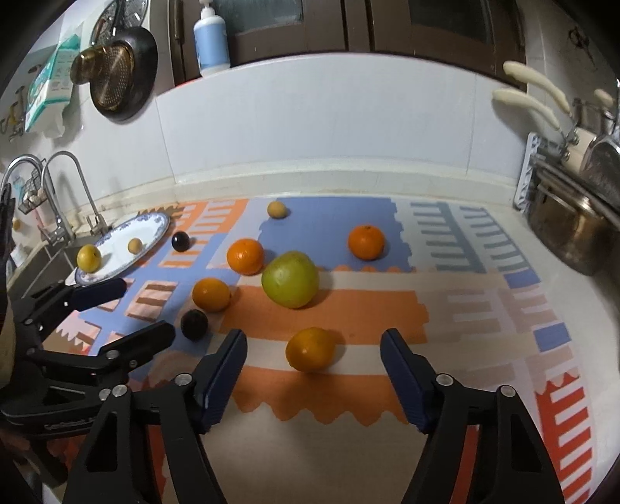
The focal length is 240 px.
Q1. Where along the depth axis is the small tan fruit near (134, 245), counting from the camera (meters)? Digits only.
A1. 0.30

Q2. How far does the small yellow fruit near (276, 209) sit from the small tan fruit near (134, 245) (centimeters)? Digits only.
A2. 24

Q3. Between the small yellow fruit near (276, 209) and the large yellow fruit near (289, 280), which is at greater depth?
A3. small yellow fruit

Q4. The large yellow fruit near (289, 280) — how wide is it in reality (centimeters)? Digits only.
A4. 5

